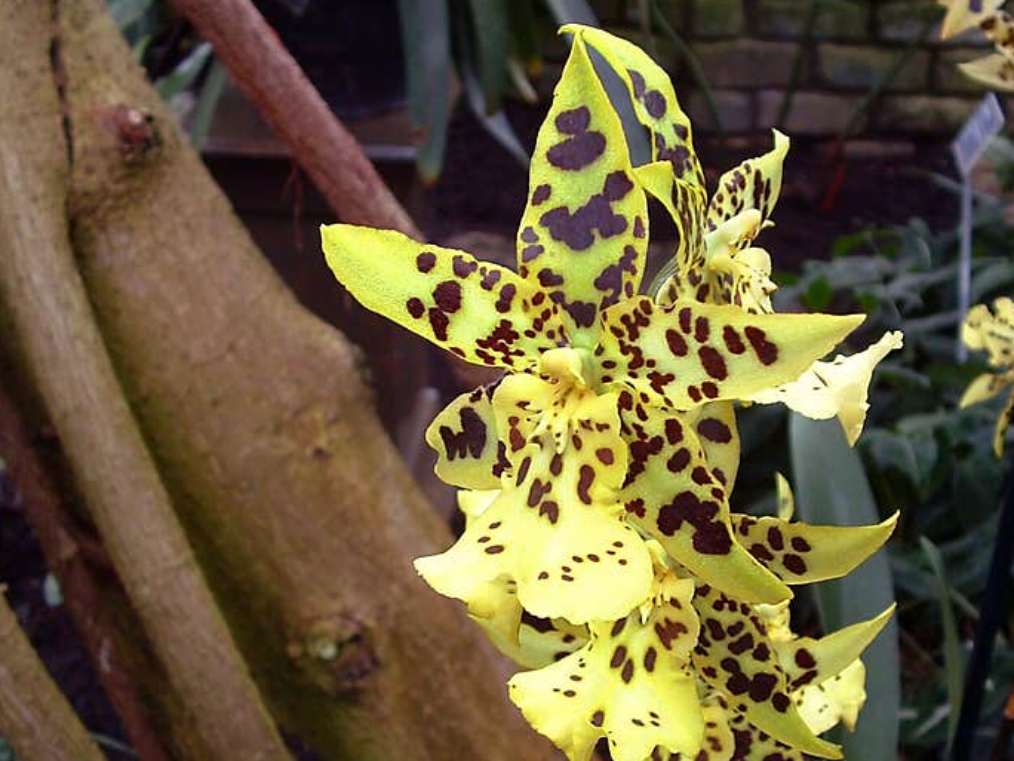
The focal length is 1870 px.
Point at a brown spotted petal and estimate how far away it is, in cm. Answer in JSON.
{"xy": [583, 203], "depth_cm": 36.3}
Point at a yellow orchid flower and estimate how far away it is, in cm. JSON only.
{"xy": [581, 377], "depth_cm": 35.9}
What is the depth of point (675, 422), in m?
0.363
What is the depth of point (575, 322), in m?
0.369
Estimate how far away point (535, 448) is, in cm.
36.4
